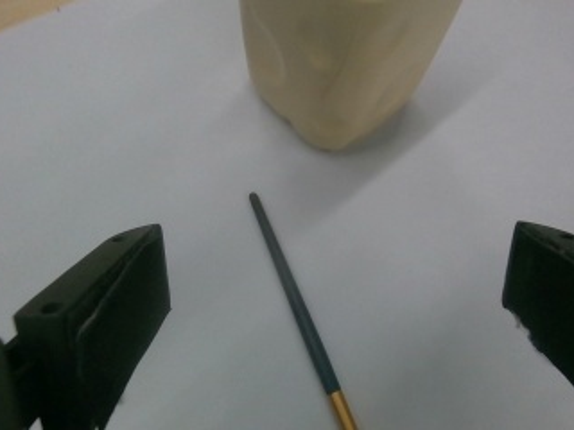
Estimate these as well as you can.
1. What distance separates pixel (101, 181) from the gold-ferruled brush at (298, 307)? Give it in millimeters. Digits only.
130
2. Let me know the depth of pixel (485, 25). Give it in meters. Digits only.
0.265
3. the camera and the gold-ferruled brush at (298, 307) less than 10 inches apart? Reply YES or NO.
YES
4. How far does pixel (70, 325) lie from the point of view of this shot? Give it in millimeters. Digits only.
60
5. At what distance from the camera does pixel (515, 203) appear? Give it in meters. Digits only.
0.220
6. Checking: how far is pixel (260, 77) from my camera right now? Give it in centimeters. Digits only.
21.5
